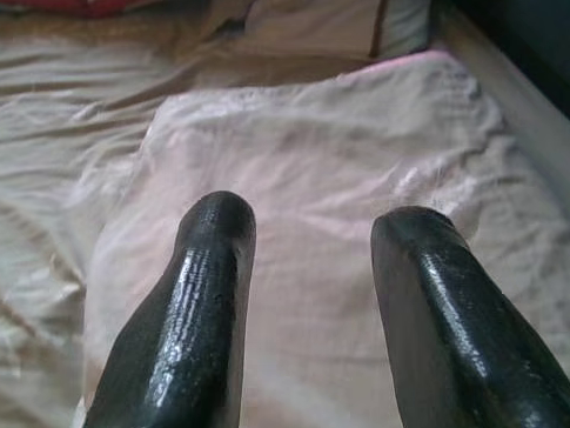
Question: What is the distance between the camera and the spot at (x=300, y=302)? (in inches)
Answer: 12 in

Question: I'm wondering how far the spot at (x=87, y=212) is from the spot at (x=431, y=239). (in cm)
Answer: 50 cm

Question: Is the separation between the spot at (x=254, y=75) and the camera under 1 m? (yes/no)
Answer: yes

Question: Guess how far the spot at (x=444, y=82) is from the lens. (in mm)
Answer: 453 mm

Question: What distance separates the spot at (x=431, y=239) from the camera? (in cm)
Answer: 8 cm

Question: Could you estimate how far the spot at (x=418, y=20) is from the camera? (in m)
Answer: 0.73 m

